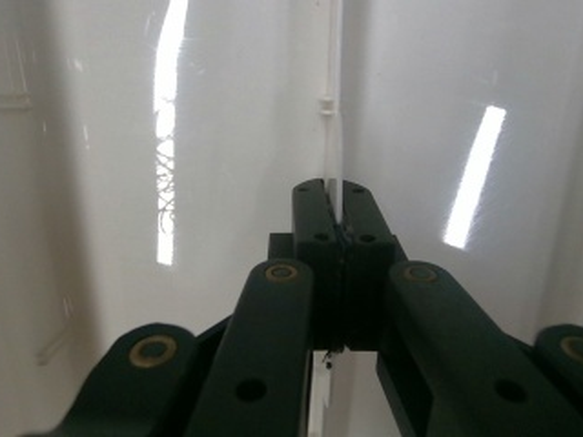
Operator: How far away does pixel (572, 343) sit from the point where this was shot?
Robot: About 0.061 m
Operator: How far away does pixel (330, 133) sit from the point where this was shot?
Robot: About 0.156 m
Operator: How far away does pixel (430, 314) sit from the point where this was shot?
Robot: About 0.068 m
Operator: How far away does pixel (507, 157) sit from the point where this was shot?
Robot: About 0.144 m
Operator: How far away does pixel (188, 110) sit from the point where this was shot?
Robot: About 0.166 m
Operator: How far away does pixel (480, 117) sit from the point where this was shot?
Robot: About 0.141 m
